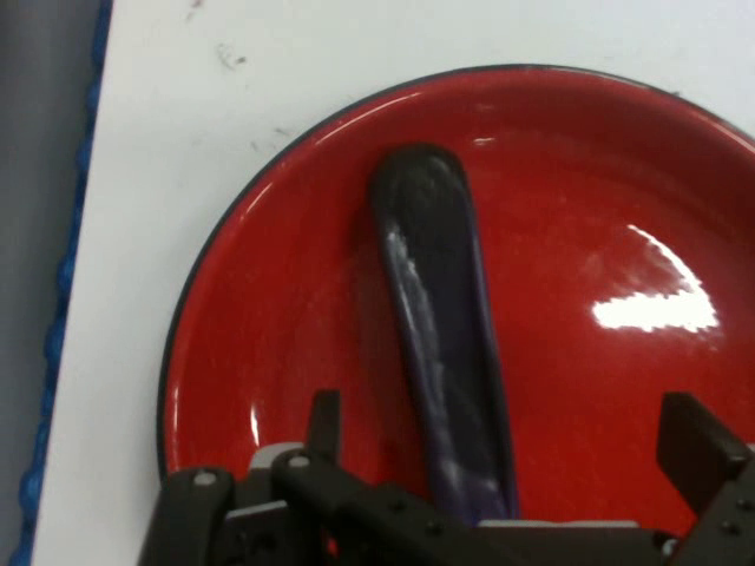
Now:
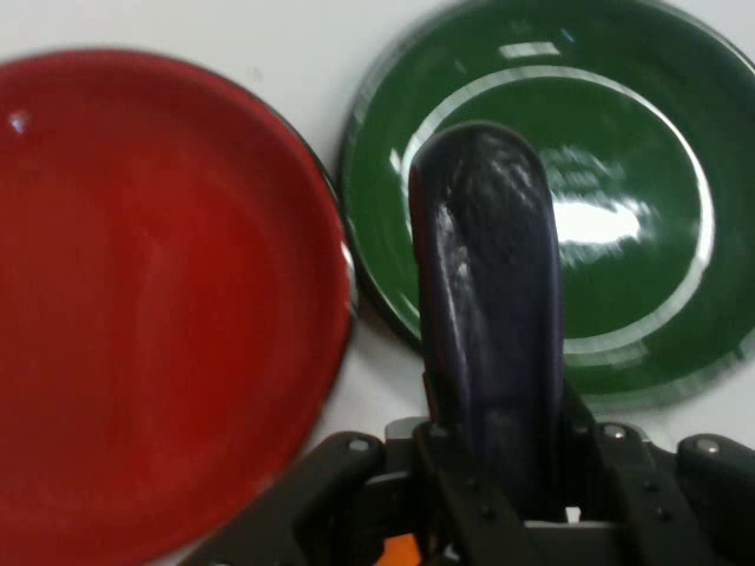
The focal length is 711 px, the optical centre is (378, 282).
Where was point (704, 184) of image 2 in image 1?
out of view
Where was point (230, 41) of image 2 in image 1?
[644, 57]
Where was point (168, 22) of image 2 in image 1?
[564, 38]
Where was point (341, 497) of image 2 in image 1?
on the gripper
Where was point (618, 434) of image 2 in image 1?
on the gripper
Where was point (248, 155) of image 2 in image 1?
[708, 199]
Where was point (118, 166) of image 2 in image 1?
[528, 214]
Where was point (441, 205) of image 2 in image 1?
moved
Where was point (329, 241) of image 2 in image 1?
out of view
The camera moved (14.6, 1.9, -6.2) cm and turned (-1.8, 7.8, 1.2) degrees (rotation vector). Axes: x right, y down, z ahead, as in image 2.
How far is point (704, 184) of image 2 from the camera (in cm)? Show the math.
In image 1: out of view, so can't triangulate
Depth by eye ≈ 36.4 cm
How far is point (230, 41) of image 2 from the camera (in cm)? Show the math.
In image 1: (644, 57)
Lens distortion: small
Without the rotation = (644, 57) rotated by (1.8, -7.8, -1.2) degrees = (536, 37)
Parallax in x = 536 − 230 = 306 px
Pixels from centre = 536 − 378 = 158 px
Depth = (focal length × move right − pixels from centre × move ahead) ÷ parallax = (711 × 14.6 − 158 × (-6.2)) ÷ 306 = (10380.6 − (-979.6)) ÷ 306 = 11360.2 ÷ 306 = 37.1 cm
